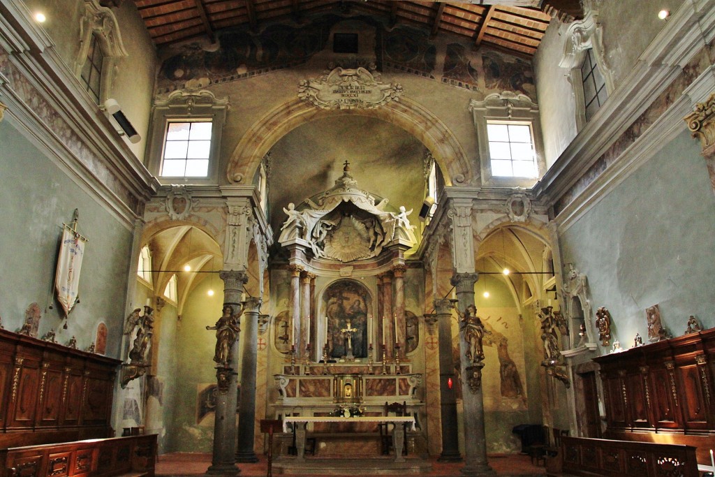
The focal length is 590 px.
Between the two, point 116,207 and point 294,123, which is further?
point 294,123

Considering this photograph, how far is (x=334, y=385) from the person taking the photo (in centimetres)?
1775

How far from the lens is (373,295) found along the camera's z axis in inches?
838

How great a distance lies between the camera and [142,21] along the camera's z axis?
49.5 feet

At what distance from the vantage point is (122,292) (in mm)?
14008

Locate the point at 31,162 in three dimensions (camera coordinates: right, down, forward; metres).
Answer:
(-5.45, -1.27, 9.80)

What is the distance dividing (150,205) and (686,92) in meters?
12.1

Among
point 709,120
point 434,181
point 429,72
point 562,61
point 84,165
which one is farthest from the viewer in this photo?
point 434,181

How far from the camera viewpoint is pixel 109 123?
12383mm

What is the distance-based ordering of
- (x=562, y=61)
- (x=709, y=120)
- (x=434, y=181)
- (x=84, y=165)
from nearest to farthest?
(x=709, y=120) < (x=84, y=165) < (x=562, y=61) < (x=434, y=181)

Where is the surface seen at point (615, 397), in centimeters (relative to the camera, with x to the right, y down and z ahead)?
(488, 300, 1112)

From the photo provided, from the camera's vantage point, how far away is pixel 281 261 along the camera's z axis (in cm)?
2162

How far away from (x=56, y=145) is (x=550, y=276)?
1377 cm

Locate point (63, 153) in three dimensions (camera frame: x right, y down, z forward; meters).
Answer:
(-5.44, -1.57, 10.86)

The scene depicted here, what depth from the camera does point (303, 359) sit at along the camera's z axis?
64.4 ft

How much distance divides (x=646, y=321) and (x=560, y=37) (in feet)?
24.7

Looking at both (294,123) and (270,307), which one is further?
(270,307)

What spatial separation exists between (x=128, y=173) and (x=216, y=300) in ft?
28.3

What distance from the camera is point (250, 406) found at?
16.9 metres

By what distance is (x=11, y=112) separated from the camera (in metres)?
9.15

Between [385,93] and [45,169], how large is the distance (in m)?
9.04

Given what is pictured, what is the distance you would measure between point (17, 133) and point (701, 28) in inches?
413
